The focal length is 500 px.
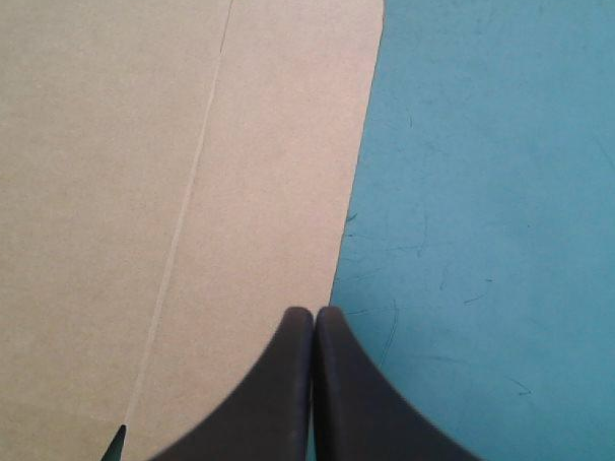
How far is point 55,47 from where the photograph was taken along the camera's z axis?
325mm

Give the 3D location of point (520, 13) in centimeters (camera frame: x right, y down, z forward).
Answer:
(13.7, -14.0, 32.0)

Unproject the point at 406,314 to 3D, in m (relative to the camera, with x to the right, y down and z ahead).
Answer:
(0.058, 0.049, 0.296)

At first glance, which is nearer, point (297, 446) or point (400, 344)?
point (297, 446)

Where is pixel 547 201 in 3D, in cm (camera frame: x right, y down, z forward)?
(14.3, -1.7, 30.1)

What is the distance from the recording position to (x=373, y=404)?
79 mm

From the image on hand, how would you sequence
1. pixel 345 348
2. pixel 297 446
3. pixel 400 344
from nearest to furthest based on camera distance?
pixel 297 446, pixel 345 348, pixel 400 344

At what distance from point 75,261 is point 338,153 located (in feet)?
0.563

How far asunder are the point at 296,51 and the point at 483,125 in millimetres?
127

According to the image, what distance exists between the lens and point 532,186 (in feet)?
0.995

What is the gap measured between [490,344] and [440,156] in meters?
0.114

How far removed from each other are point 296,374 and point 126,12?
31.6 cm

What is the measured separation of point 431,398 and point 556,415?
6.8cm

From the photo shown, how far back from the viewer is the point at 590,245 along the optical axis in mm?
296

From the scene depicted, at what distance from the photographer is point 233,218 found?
0.306 m

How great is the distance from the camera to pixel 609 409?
0.926 feet

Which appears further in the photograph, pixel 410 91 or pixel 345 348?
pixel 410 91

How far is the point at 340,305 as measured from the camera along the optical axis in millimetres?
298

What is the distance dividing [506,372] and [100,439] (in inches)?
9.09

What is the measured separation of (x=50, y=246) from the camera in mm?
306

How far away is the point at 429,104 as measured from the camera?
0.314 meters

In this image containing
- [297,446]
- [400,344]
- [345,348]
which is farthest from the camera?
[400,344]
